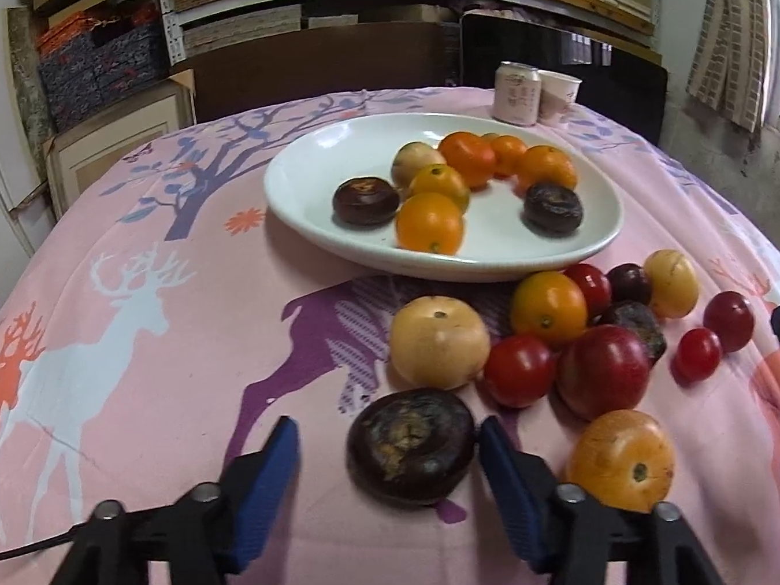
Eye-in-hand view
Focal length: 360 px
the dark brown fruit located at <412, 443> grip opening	42 millimetres.
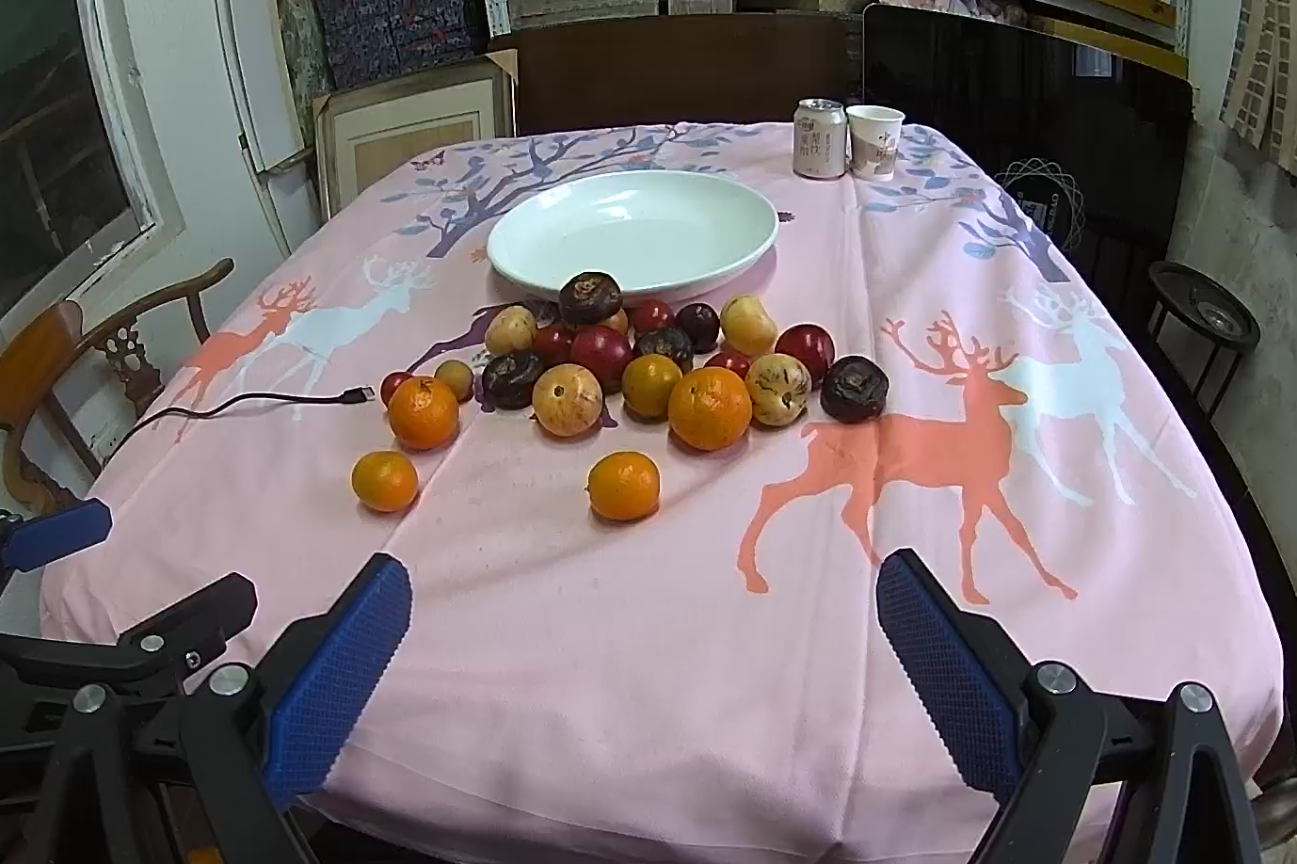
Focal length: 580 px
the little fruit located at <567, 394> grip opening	42 millimetres.
